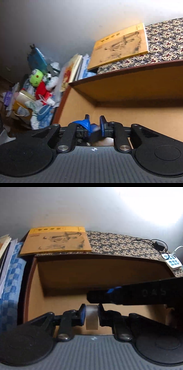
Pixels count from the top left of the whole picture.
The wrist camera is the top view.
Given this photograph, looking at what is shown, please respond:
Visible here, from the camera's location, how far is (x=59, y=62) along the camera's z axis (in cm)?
69.2

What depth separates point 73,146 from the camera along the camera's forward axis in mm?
61

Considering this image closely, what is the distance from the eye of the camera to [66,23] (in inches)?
16.36

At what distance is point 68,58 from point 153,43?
1.710 ft

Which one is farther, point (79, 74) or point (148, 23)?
point (79, 74)

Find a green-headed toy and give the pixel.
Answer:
(37, 79)

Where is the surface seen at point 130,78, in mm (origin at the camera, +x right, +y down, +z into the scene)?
(58, -20, 150)

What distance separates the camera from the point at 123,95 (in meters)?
0.21

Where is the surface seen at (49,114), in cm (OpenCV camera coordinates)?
(-22.7, 12.4, 52.0)

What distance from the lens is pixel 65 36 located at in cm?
49.4

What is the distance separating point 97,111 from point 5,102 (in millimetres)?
1072

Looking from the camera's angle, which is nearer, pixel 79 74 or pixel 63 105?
pixel 63 105

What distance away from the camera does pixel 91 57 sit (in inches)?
17.39

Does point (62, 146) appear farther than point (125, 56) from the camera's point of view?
No

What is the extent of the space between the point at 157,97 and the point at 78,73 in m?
0.38

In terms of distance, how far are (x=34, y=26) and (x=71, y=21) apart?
0.26 meters

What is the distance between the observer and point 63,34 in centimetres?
48.1

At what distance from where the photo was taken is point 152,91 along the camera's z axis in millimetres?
157
